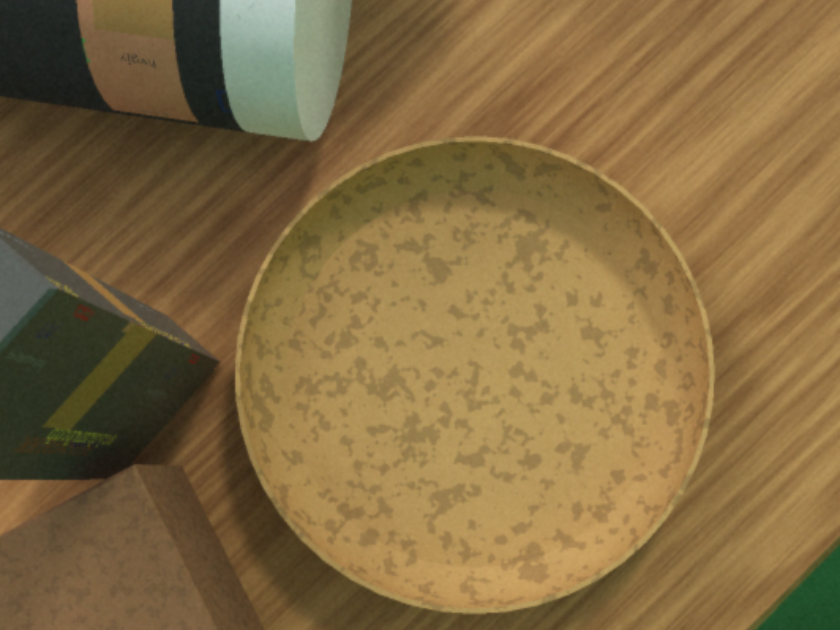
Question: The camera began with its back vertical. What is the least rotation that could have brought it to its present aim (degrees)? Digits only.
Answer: 81

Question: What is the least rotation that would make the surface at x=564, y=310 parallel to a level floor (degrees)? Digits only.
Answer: 0

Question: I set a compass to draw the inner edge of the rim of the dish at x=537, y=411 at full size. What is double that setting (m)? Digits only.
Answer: 0.11

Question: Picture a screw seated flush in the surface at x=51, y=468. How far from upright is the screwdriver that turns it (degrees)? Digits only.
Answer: 90

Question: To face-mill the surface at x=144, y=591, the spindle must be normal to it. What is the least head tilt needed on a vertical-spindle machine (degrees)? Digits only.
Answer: 0

